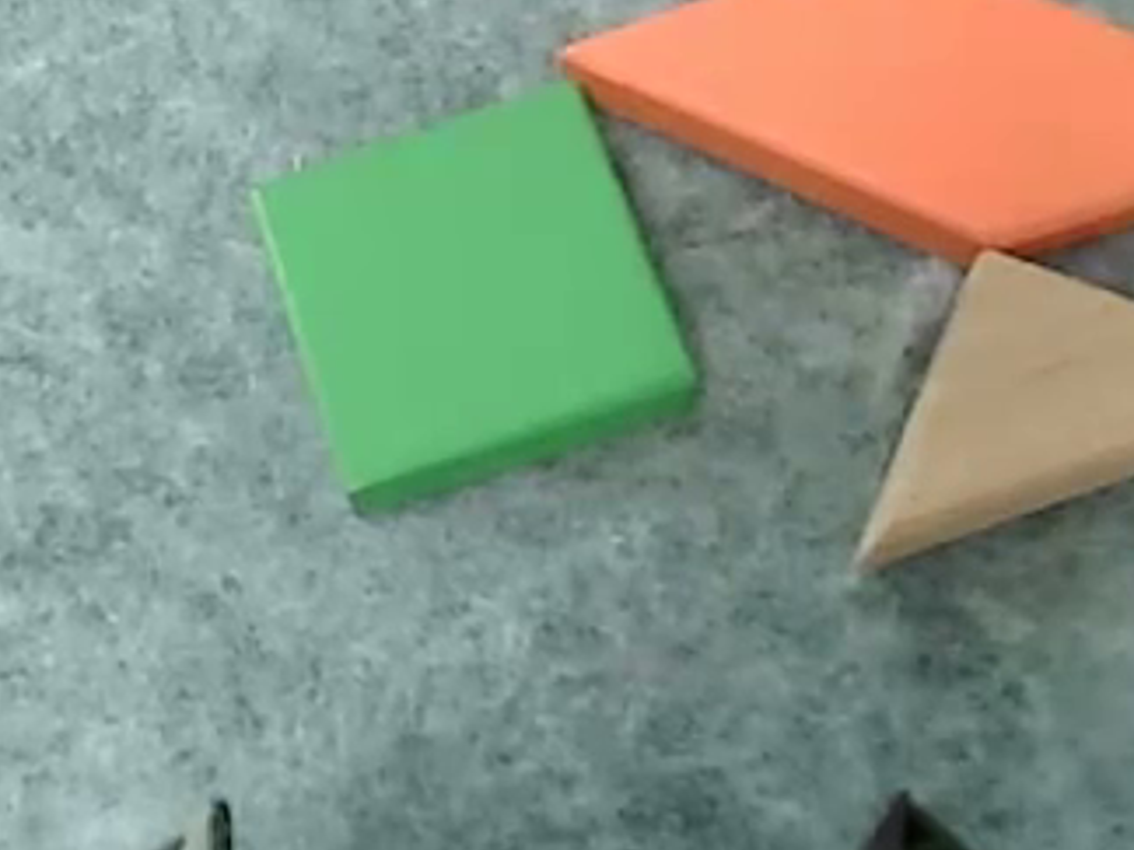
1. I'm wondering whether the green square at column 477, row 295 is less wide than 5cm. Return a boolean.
True
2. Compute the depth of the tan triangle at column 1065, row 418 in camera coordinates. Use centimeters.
Looks like 13.7cm.
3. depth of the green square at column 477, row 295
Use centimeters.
Maybe 14.3cm.
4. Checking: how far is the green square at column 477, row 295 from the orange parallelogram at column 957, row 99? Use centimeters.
The distance is about 4.8cm.
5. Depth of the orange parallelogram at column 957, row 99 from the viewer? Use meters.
0.146m from the camera.
